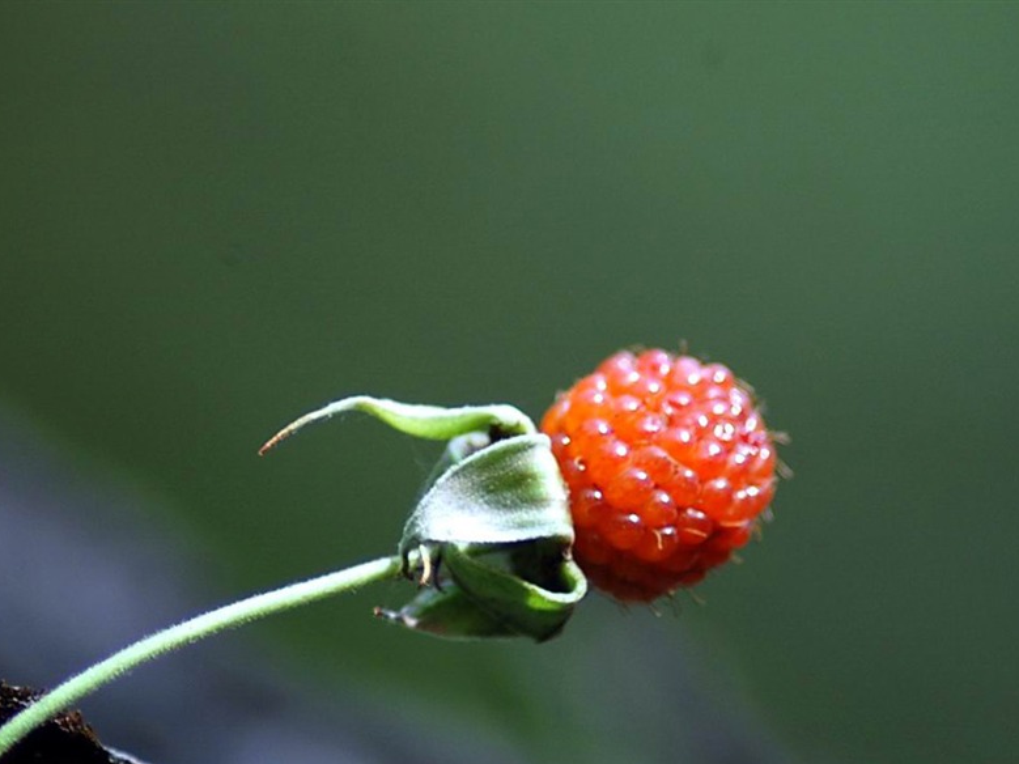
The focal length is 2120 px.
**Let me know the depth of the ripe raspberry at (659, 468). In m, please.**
0.110 m

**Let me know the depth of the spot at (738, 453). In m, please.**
0.112 m

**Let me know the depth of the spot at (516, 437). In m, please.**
0.109 m

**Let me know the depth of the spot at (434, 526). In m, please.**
0.107 m

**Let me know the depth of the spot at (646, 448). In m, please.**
0.111 m

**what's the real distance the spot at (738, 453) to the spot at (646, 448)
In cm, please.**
0.5 cm

